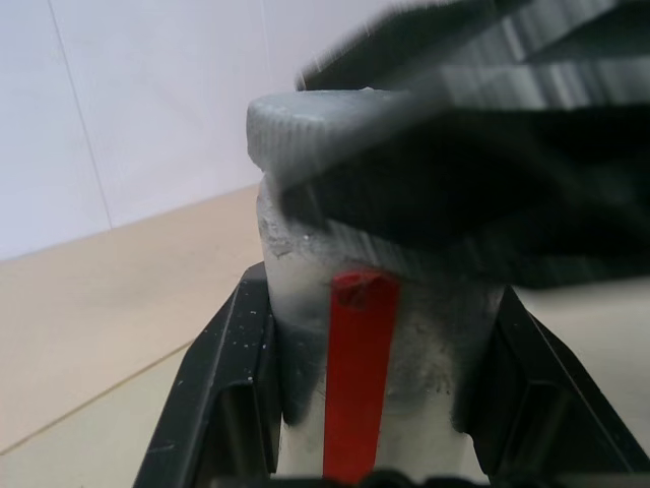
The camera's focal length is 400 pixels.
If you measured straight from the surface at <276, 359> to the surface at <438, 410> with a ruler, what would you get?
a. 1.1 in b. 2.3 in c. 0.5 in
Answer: a
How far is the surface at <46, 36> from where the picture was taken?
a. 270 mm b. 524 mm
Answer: b
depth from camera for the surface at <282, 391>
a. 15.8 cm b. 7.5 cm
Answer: b
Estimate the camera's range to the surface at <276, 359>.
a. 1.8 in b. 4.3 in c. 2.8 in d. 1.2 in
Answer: c
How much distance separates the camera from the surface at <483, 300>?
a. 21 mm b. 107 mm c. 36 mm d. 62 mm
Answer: d
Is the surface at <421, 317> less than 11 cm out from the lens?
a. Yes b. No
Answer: a
